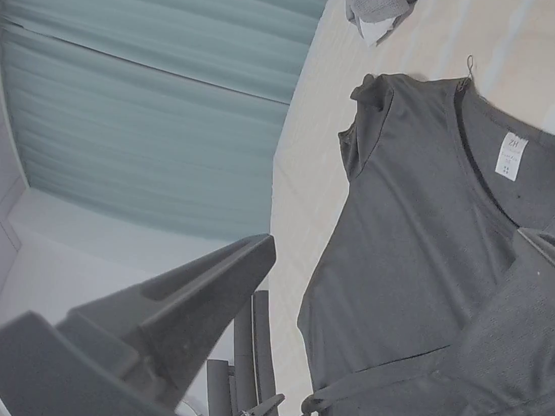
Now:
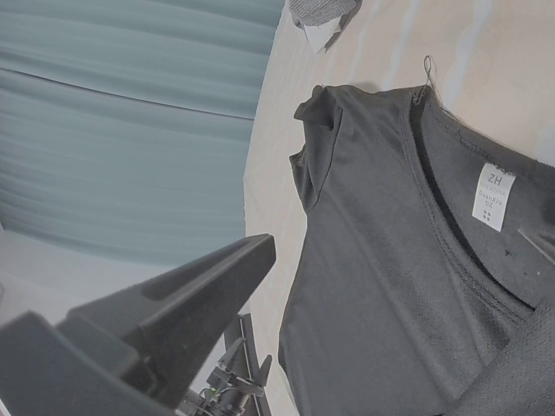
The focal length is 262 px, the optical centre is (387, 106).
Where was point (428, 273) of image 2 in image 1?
[458, 218]
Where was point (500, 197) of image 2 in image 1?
[516, 155]
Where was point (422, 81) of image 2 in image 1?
[464, 74]
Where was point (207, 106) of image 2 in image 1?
[245, 87]
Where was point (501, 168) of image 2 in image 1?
[518, 135]
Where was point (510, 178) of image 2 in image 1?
[524, 142]
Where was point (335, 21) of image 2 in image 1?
[390, 20]
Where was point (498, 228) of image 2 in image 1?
[513, 178]
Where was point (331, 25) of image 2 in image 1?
[386, 23]
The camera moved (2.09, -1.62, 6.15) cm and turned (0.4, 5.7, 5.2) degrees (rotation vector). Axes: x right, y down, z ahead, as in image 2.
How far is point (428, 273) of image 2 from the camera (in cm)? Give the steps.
Same point in image 1: (458, 218)
Lens distortion: too large to triangulate
Depth by eye ≈ 15.0 cm
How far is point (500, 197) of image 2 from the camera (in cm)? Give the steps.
Same point in image 1: (516, 155)
Lens distortion: too large to triangulate
Depth by eye ≈ 12.0 cm
